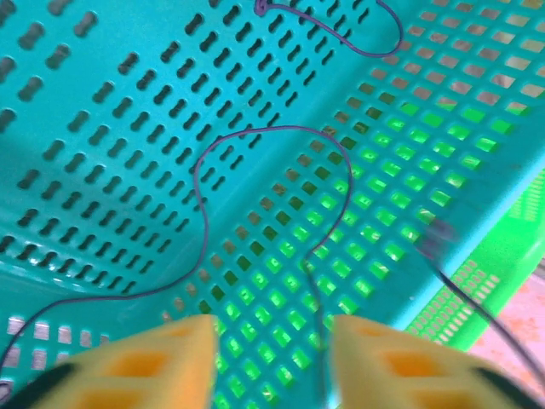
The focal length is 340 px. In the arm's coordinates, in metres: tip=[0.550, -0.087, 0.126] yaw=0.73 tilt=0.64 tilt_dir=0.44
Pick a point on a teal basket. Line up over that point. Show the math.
Teal basket: at (117, 89)
Where the gripper would land: (152, 181)
Gap right in the image ≈ -0.004 m
Gap up in the image ≈ 0.044 m
Image right, in the arm's axes = (cos(yaw), sin(yaw)) = (cos(0.73), sin(0.73)) = (0.745, 0.667)
Image up, in the arm's axes = (-sin(yaw), cos(yaw)) = (-0.667, 0.745)
Move = gap right × image right + gap up × image up = -0.004 × (0.745, 0.667) + 0.044 × (-0.667, 0.745) = (-0.032, 0.030) m
Goal = tip + move = (0.550, -0.087) + (-0.032, 0.030) = (0.518, -0.057) m
Length of the move = √((-0.032)² + 0.030²) = 0.044 m
Lined up already (within 0.02 m)? 0.044 ≥ 0.02, so no
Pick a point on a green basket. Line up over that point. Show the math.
Green basket: at (506, 257)
Where the gripper would land: (152, 181)
Gap right in the image ≈ 0.299 m
Gap up in the image ≈ -0.163 m
Image right, in the arm's axes = (cos(yaw), sin(yaw)) = (cos(0.73), sin(0.73)) = (0.745, 0.667)
Image up, in the arm's axes = (-sin(yaw), cos(yaw)) = (-0.667, 0.745)
Move = gap right × image right + gap up × image up = 0.299 × (0.745, 0.667) + (-0.163) × (-0.667, 0.745) = (0.331, 0.078) m
Goal = tip + move = (0.550, -0.087) + (0.331, 0.078) = (0.881, -0.009) m
Length of the move = √(0.331² + 0.078²) = 0.340 m
Lined up already (within 0.02 m)? 0.340 ≥ 0.02, so no
